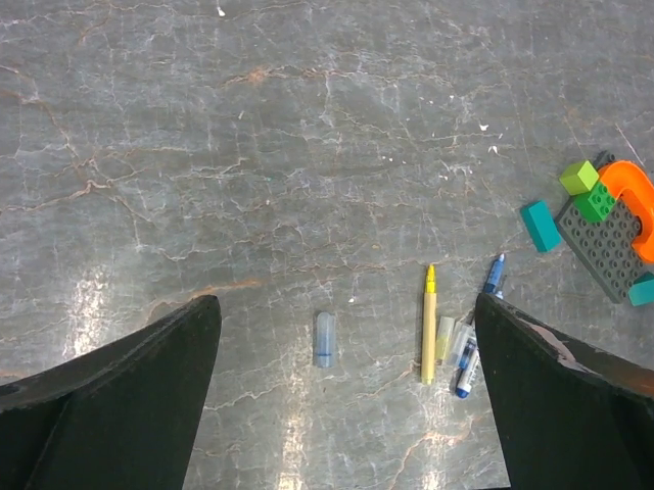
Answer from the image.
Find the distance between the bluish cap seen at x=323, y=340 and the camera. I need it in inches. Round it. Number only. -> 14
Which has more distance from the camera: point x=146, y=387 or the yellow pen seen at x=429, y=325? -> yellow pen seen at x=429, y=325
Less than 10 in between the lens and point x=563, y=144? -> no
Find the distance between point x=623, y=166 and the camera. I need it in inches. Round it. Number only. -> 19
Next: point x=347, y=112 or point x=179, y=275, which is closer to the camera? -> point x=179, y=275
Estimate, in the real 3D scene, the distance from the yellow pen seen at x=429, y=325 to the bluish cap seen at x=323, y=340. I need it in inches. Round it. Number only. -> 4
The blue-ended pen seen at x=467, y=379 and point x=315, y=321: distance? I need it in inches. Round it. Number only. -> 6
